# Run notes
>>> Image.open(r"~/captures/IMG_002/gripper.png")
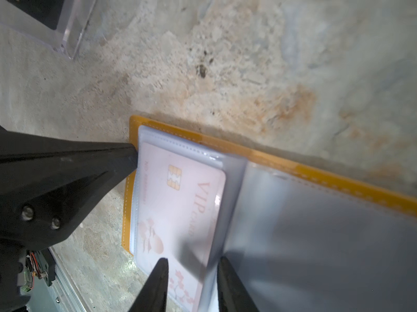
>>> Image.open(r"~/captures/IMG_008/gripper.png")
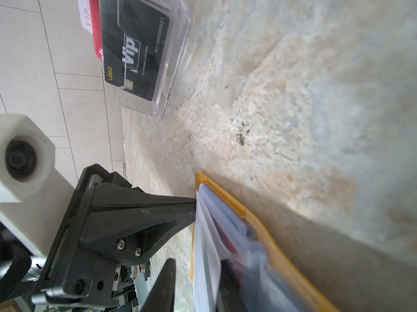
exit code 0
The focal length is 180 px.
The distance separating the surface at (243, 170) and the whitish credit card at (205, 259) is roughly 5 centimetres.
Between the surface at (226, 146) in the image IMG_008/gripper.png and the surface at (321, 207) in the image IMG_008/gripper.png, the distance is 6 centimetres.
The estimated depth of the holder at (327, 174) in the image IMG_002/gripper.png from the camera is 7 centimetres.
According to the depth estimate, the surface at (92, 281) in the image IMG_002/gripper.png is 20 centimetres from the camera.
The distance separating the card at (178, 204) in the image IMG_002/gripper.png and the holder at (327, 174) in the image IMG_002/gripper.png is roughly 7 centimetres.
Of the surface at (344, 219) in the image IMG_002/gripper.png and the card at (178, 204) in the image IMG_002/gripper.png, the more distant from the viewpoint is the card at (178, 204) in the image IMG_002/gripper.png.
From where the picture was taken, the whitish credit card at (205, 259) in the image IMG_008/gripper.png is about 10 centimetres away.
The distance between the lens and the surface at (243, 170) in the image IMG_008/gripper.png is 10 centimetres.
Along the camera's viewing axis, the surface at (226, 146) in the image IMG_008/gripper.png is 11 centimetres out.
